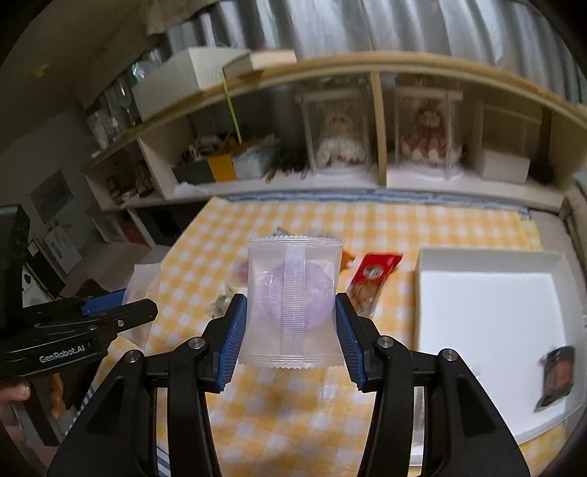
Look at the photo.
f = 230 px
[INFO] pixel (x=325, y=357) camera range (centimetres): 10.1
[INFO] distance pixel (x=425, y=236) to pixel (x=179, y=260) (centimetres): 42.4
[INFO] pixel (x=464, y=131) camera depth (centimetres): 38.9
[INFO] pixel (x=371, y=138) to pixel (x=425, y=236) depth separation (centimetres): 13.4
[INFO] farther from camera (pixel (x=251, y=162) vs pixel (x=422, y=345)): pixel (x=251, y=162)
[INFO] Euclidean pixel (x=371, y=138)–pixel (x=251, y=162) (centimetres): 30.4
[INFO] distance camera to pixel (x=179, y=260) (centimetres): 38.2
